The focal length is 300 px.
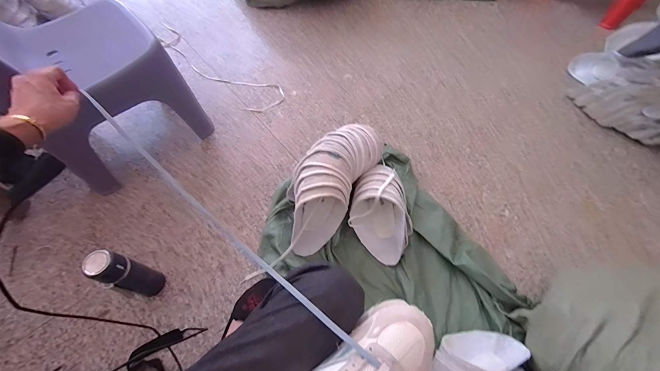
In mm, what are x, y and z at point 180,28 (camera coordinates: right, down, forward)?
(-646, -679, 1288)

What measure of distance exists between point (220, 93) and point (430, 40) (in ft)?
3.083

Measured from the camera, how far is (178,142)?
39.86 inches

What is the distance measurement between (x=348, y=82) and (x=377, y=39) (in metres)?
0.278

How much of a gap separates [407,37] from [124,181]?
1.256 meters

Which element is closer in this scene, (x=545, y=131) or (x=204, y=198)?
(x=204, y=198)

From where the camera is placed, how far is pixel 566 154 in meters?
1.064

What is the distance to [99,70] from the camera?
81.3 cm

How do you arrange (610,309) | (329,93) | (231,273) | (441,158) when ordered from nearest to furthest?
1. (610,309)
2. (231,273)
3. (441,158)
4. (329,93)

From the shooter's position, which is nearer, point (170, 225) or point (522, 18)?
point (170, 225)

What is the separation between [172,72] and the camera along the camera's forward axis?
0.813m

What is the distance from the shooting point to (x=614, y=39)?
3.638 ft

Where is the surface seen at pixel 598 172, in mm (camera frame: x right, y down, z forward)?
(931, -45, 1031)

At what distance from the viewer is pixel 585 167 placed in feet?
3.406

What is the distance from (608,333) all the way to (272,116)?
42.18 inches

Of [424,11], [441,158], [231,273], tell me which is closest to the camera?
[231,273]

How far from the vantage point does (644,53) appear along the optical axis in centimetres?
92.3

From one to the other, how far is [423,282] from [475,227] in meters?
0.262

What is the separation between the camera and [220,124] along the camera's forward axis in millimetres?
1058

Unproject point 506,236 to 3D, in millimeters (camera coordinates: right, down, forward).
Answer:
(541, 158, 914)

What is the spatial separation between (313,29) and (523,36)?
38.24 inches

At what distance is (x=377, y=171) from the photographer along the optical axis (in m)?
0.871

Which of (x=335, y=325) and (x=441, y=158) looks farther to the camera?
(x=441, y=158)
